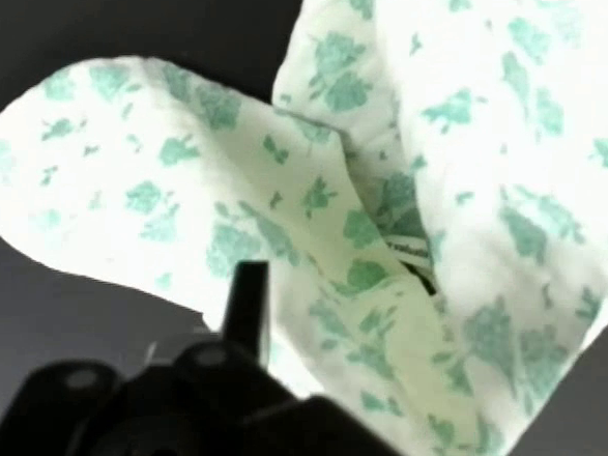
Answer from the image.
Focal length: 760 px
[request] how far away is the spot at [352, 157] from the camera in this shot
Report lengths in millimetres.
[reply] Its depth is about 243 millimetres.
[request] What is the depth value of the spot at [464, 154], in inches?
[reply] Depth: 6.5 inches.
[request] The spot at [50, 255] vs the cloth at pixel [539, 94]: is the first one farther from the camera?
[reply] Yes.
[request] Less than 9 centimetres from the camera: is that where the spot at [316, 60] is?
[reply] No.
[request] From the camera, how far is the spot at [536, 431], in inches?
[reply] 12.6 inches from the camera.
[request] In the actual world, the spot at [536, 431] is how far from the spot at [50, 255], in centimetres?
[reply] That's roughly 20.8 centimetres.
